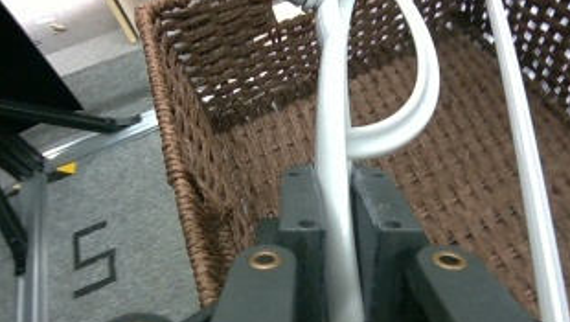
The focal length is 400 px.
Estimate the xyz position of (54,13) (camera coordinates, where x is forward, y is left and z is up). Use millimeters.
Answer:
(1944, 1097, 701)

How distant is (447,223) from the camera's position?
260mm

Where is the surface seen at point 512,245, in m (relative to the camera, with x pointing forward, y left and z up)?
(0.244, -0.143, -0.053)

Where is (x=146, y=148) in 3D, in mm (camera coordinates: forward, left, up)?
(1273, 435, 40)

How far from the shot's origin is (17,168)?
1251 millimetres

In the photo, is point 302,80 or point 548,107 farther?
point 302,80

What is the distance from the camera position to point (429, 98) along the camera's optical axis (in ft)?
0.45

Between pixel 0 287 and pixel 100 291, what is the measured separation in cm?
29.3

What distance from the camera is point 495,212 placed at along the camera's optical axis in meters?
0.26

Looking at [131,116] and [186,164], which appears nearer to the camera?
[186,164]

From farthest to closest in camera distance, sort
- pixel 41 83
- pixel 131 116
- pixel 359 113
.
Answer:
pixel 131 116
pixel 41 83
pixel 359 113

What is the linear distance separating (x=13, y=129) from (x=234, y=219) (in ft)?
4.23

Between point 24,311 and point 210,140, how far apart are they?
102.4cm

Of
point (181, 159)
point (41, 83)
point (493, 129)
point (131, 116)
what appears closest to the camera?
point (181, 159)

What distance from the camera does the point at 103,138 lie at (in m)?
1.33

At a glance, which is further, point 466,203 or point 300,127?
point 300,127

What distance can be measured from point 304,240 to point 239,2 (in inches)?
10.00

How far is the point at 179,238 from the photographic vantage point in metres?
1.05

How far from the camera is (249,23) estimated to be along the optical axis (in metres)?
0.30

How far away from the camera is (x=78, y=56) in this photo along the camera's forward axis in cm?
169.7

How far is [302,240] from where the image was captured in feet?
0.23

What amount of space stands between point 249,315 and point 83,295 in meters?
1.13

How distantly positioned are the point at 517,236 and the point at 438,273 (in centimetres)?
22.4
